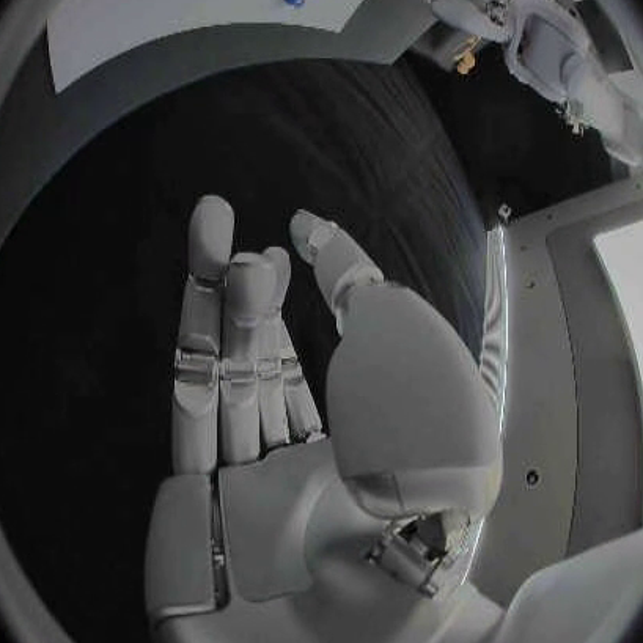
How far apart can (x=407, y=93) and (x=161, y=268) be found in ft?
7.082

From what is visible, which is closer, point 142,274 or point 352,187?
point 142,274

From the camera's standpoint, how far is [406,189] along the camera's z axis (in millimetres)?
1035

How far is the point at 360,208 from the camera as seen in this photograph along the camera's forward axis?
791 millimetres

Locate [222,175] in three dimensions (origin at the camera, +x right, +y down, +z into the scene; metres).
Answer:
(-0.272, -0.319, 0.493)

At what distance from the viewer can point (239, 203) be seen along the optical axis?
1.694 feet

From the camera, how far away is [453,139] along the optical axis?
6.226 feet

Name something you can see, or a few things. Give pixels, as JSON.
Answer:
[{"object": "board", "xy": [161, 10]}]

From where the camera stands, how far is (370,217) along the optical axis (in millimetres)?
812

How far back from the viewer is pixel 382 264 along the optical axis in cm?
81.6

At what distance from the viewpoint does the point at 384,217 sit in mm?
872

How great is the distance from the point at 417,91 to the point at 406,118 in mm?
834

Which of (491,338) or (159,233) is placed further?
(491,338)

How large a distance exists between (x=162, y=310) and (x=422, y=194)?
54.27 inches

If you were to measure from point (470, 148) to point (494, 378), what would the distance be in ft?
7.091

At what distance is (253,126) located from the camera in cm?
55.9

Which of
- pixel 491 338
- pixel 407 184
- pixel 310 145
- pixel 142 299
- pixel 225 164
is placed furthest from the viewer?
pixel 491 338

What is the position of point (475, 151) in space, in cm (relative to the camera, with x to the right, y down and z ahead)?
(185.9, -163.8, 184.0)
